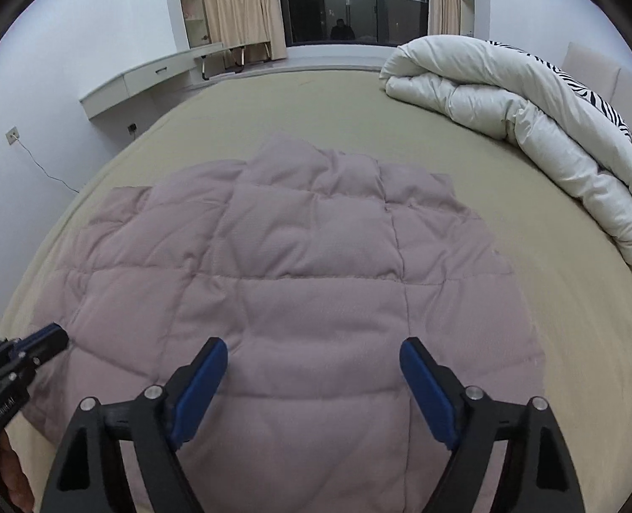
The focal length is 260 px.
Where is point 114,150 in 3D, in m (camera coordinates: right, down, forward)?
(-1.451, -0.787, 1.308)

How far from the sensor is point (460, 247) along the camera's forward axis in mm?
177

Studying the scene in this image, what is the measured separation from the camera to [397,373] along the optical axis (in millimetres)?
121

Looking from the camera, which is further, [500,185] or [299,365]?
[500,185]

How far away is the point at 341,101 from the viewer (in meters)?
0.621

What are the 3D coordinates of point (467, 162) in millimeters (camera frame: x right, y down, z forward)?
(271, -172, 380)

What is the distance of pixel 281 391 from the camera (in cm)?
11.8

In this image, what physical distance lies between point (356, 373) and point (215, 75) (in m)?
2.301

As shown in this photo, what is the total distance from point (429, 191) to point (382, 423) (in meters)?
0.190

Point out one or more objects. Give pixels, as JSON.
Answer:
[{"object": "rolled white duvet", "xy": [522, 117]}]

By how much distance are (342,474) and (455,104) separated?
70.6 centimetres

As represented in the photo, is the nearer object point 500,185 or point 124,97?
point 500,185

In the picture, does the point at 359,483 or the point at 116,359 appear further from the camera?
the point at 116,359

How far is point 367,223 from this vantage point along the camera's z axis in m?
0.180

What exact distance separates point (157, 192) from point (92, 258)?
9.5 centimetres

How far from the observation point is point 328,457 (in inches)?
3.71

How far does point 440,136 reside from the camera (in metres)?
0.452

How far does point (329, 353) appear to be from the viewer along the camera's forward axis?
0.129 m
